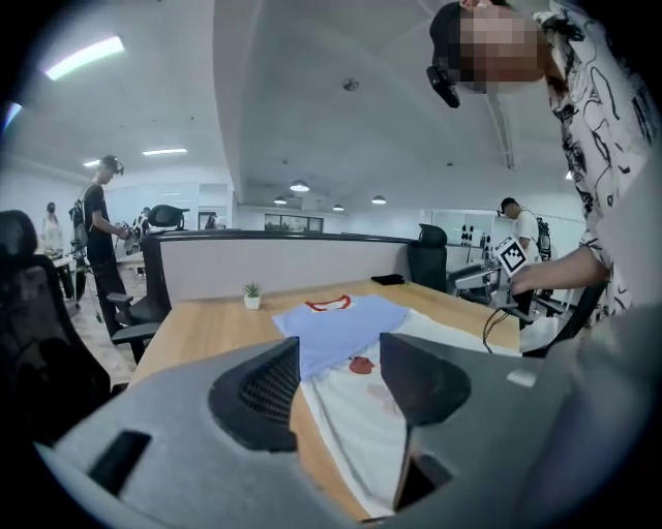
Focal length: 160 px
(1) Is the camera more than 0.3 m away from the shirt at (345,315)?
[A] Yes
[B] No
Solution: A
(2) what is distance of pixel (236,155) to the camera
[A] 4.70 m
[B] 1.87 m
[C] 1.18 m
[D] 2.96 m
Solution: B
(3) what is distance of pixel (423,318) to the camera
[A] 0.30 m
[B] 0.48 m
Solution: B
(4) From the camera, how far is pixel (341,387)?
[A] 0.04 m
[B] 0.14 m
[C] 0.24 m
[D] 0.08 m
Solution: C
(5) How far is pixel (213,184) beyond pixel (242,291) as seen from the camera?
[A] 13.79 m
[B] 3.01 m
[C] 6.44 m
[D] 1.41 m
Solution: B
(6) Give me the depth of pixel (209,207).
[A] 6.94 m
[B] 3.71 m
[C] 1.99 m
[D] 1.06 m
Solution: B
